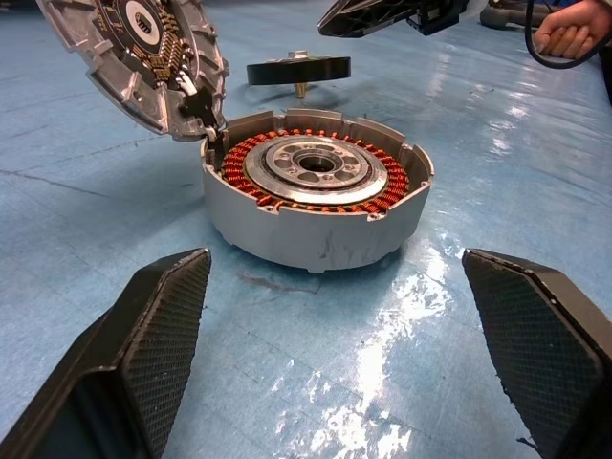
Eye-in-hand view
Operator: Seen from the camera, which is farther off, the surface at (353, 94) or the motor housing near (316, 200)?
Robot: surface at (353, 94)
Operator: For the surface at (586, 129) and the surface at (494, 224), how much farther from the camera is the first? (in cm) No need to be exact. Leave out the unit.
Robot: 13
Operator: Where along the depth axis is the surface at (275, 309), counting from the camera? (in cm) No need to be exact. Leave out the unit.
Robot: 13
